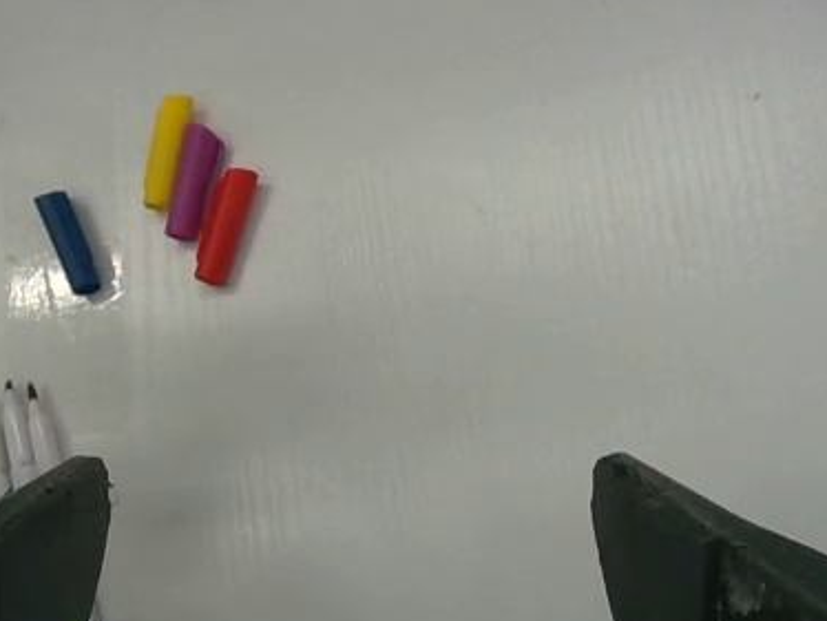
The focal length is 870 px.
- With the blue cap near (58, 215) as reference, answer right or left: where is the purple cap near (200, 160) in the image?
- right
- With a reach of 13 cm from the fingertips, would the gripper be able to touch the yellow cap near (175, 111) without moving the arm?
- no
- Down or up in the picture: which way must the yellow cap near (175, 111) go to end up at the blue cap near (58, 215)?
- down
